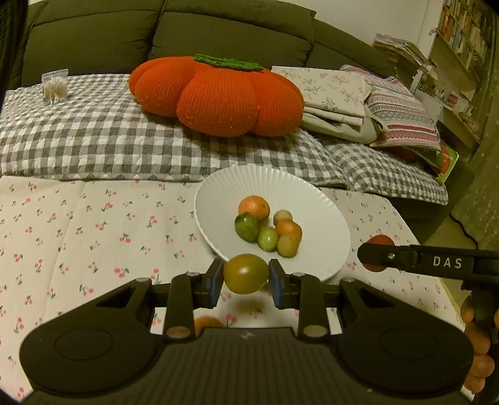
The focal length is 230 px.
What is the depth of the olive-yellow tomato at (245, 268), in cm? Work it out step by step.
True size ≈ 2.7 cm
Edges: (245, 253), (247, 294)
Size in the image = √((247 − 245)² + (294 − 253)²) = 41 px
Depth = focal length × true size / size in the image = 230 × 2.7 / 41 = 15.1 cm
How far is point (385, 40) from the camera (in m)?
0.846
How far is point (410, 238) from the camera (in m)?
0.388
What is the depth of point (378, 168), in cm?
51.8
